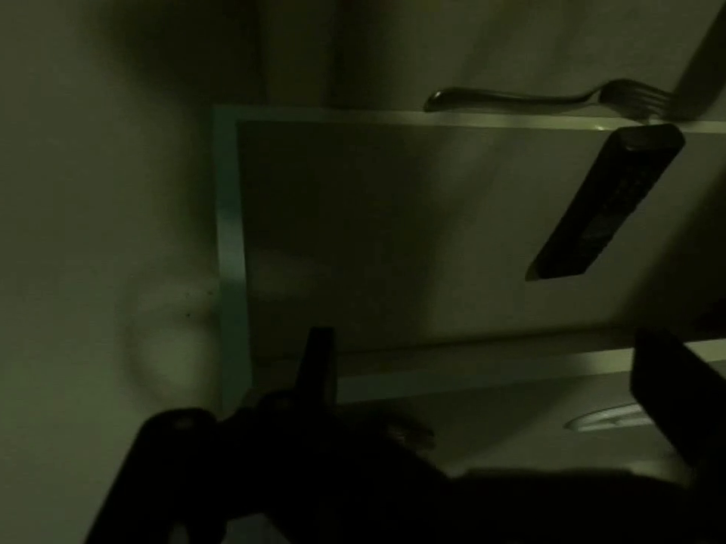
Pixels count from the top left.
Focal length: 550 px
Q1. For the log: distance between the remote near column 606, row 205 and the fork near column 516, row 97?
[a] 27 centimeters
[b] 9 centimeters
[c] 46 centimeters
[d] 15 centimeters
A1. d

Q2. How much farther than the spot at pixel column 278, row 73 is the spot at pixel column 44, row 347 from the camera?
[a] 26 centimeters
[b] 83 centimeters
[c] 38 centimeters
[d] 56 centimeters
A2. a

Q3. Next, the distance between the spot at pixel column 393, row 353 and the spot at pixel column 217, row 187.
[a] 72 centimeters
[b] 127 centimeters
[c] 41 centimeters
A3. c

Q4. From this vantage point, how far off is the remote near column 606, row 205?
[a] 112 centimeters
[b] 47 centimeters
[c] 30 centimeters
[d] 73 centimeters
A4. b

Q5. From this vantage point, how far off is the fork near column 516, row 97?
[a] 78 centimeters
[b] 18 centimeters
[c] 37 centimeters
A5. c

